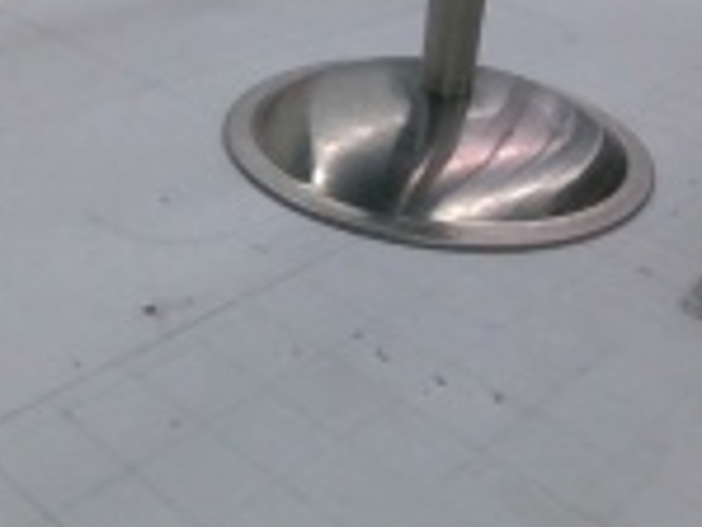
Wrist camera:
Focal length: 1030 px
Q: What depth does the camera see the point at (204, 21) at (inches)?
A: Roughly 18.9 inches.
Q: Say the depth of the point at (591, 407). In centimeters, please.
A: Roughly 25.1 centimeters.
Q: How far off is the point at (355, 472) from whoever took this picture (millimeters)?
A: Roughly 223 millimeters.
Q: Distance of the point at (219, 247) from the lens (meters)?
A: Roughly 0.302 meters.
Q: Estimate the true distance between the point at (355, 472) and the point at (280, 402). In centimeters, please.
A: Roughly 2.8 centimeters.
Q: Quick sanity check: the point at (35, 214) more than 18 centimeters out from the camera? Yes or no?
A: Yes.
